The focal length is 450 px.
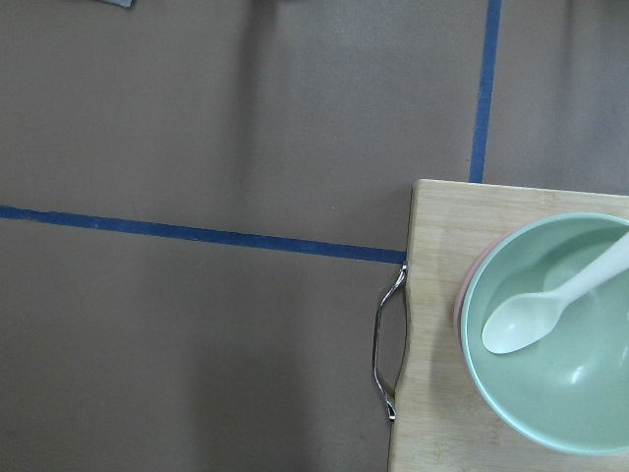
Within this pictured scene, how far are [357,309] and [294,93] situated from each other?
0.570 ft

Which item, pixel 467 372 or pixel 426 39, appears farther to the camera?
pixel 426 39

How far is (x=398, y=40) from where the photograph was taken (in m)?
0.353

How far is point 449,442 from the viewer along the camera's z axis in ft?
1.075

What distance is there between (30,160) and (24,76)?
0.069 meters

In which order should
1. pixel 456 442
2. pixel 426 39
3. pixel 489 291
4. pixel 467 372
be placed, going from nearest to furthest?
pixel 467 372 → pixel 489 291 → pixel 456 442 → pixel 426 39

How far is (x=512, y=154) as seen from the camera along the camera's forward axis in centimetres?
34.7

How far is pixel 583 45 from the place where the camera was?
348 mm

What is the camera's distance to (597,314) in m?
0.301

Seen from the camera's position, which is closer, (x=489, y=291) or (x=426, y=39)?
(x=489, y=291)

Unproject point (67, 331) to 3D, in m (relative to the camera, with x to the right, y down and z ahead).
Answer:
(-0.194, 0.076, 0.355)

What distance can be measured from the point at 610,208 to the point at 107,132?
0.385 m

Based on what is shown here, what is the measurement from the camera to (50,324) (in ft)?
1.166

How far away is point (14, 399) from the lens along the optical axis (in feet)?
1.163

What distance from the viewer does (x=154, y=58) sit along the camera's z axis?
360mm

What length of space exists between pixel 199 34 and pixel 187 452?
32.5 cm

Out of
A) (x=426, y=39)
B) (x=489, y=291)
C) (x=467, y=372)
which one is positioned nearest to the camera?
(x=467, y=372)

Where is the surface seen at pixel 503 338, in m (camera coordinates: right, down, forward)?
(0.124, 0.069, 0.300)

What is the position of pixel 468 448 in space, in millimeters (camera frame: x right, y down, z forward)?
(110, 154, 327)

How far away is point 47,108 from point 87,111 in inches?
1.31

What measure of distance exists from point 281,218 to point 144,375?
0.527 ft

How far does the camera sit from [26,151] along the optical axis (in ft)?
1.185

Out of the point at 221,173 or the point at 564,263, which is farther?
the point at 221,173
